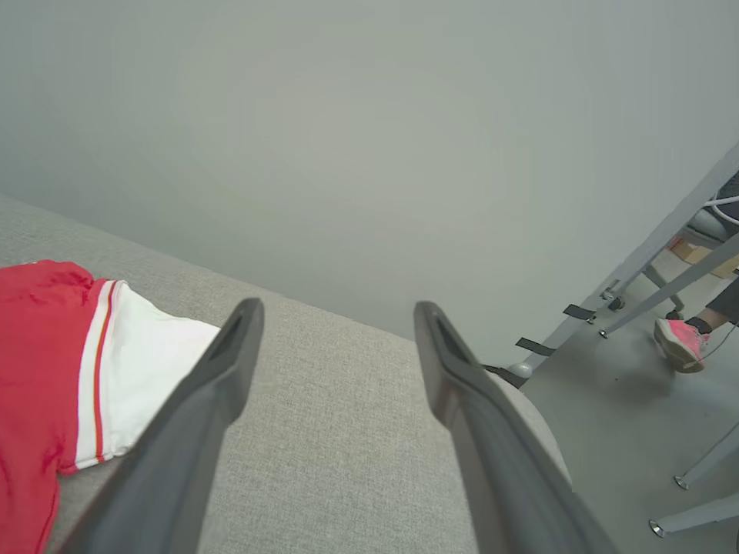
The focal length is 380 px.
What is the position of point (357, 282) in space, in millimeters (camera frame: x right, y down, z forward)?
(-22, 10, 635)

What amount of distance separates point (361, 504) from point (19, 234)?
39.1 centimetres

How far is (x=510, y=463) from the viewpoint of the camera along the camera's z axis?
0.217 ft

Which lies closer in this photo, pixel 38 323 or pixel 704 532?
pixel 38 323

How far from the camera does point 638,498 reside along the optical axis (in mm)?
1060

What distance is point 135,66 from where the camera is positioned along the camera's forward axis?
1.524 feet

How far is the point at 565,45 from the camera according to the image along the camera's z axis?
0.427 m

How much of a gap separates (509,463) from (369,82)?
0.478m

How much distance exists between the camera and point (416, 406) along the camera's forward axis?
1.204 ft

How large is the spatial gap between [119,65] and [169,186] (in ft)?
0.572

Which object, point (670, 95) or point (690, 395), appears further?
point (690, 395)

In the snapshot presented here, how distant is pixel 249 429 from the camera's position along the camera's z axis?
27.2cm

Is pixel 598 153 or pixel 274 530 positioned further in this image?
pixel 598 153

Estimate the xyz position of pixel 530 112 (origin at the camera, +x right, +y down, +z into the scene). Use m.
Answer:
(0.190, -0.195, 0.469)

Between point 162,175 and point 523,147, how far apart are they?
51.4 cm

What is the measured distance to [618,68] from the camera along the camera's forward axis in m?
0.436

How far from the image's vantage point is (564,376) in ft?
4.496

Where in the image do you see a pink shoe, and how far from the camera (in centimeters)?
[677,343], 171.3 centimeters
